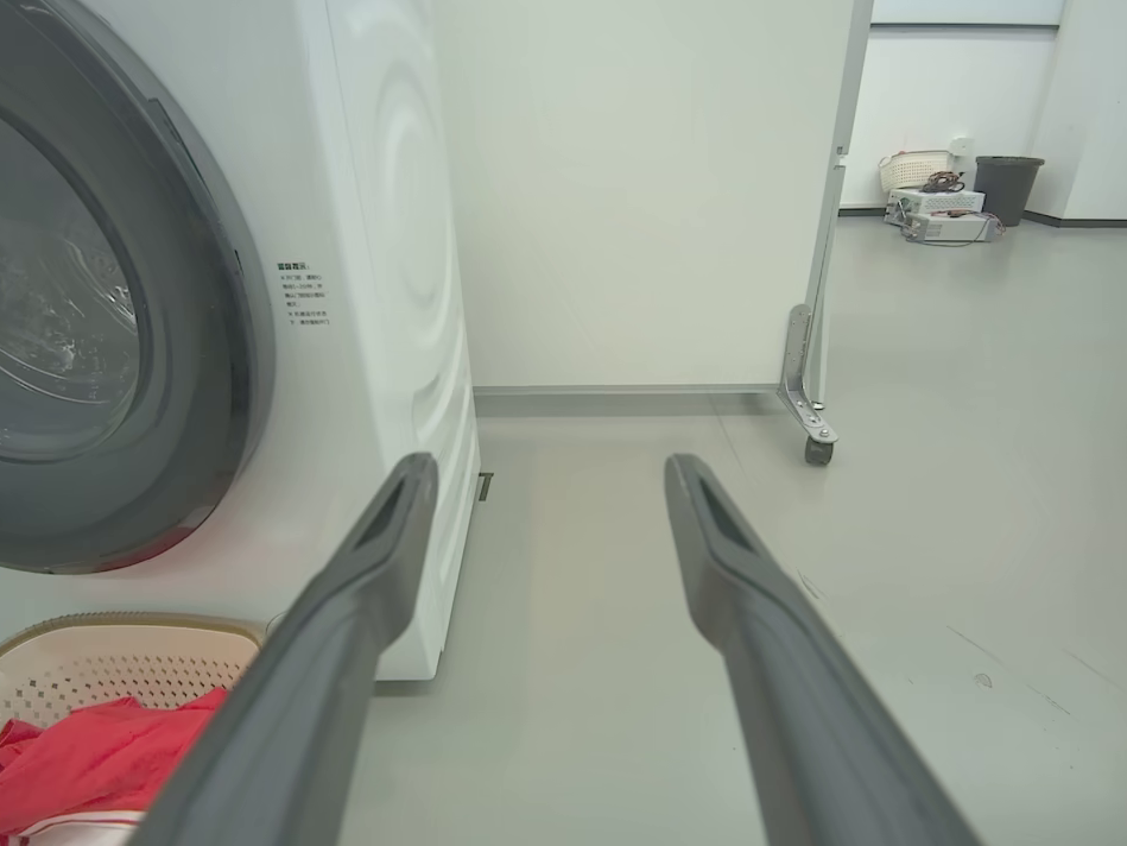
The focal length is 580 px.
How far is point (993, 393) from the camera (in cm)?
110.5
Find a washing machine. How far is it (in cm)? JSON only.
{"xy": [119, 360], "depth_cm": 49.3}
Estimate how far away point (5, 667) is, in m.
0.545
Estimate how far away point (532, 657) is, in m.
0.685
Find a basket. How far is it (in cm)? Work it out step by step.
Pixel: (905, 166)
Endpoints: (879, 174), (950, 163)
Size in pixels = √((950 - 879)² + (174 - 163)²) = 72 px
Physical size ≈ 36.4 cm
Depth = focal length · physical size / size in pixels = 580 · 36.4 / 72 = 293.2 cm
